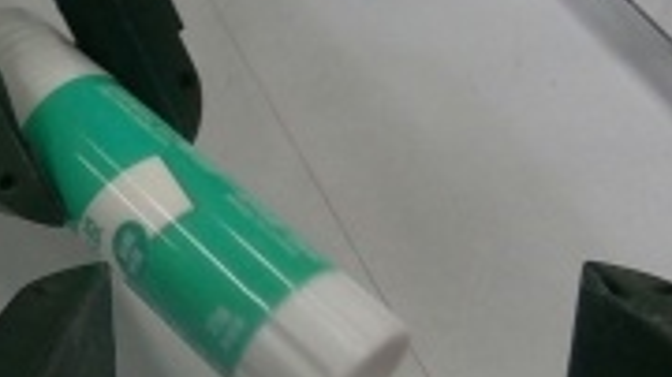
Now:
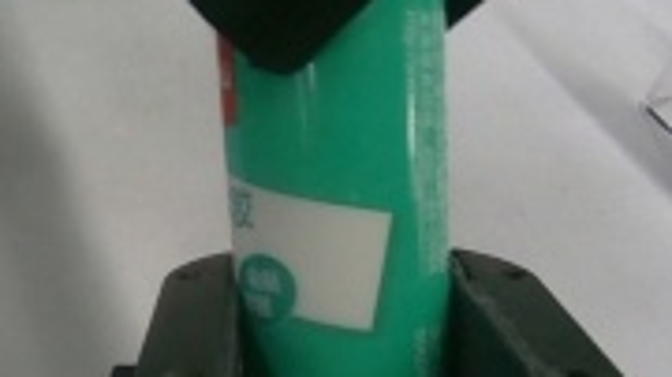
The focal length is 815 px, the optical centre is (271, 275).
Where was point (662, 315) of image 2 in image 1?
[608, 178]
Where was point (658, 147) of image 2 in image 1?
[617, 16]
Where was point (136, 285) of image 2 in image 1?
hidden
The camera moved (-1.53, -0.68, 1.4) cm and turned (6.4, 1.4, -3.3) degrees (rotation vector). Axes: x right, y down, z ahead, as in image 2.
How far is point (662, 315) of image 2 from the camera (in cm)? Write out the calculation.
Same point in image 1: (608, 178)
Lens distortion: small
Without the rotation = (608, 178) rotated by (-6.4, -1.4, 3.3) degrees = (585, 289)
Disparity in x = 585 − 662 = -77 px
Pixels from centre = 585 − 271 = 314 px
Depth = (focal length × move right − pixels from centre × move ahead) / disparity = (815 × (-1.53) − 314 × 1.4) / (-77) = (-1246.95 − 439.6) / (-77) = -1686.55 / (-77) = 21.9 cm
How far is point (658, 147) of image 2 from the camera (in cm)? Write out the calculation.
Same point in image 1: (617, 16)
Lens distortion: small
Without the rotation = (617, 16) rotated by (-6.4, -1.4, 3.3) degrees = (596, 134)
Disparity in x = 596 − 658 = -62 px
Pixels from centre = 596 − 271 = 325 px
Depth = (focal length × move right − pixels from centre × move ahead) / disparity = (815 × (-1.53) − 325 × 1.4) / (-62) = (-1246.95 − 455) / (-62) = -1701.95 / (-62) = 27.5 cm
